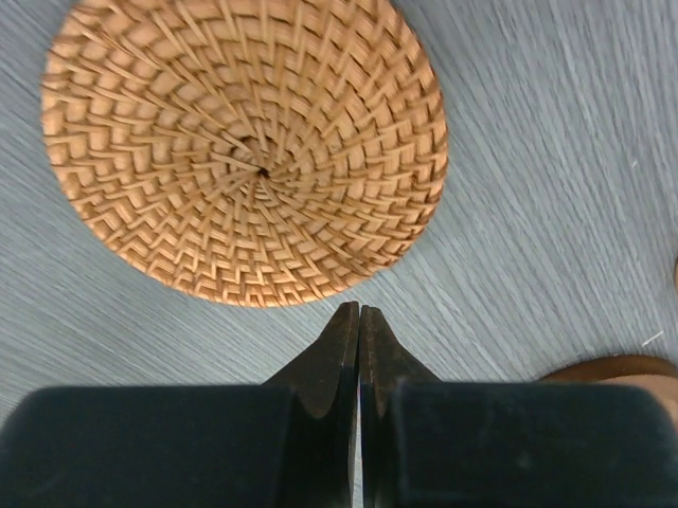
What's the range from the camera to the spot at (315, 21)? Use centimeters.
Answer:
10.6
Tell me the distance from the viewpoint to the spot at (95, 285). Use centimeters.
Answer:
15.7
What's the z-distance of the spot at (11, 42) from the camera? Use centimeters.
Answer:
11.1
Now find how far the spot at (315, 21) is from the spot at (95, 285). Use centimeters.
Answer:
11.2
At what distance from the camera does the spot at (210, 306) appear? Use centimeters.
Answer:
16.7
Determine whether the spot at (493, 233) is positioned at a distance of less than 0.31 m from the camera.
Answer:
Yes
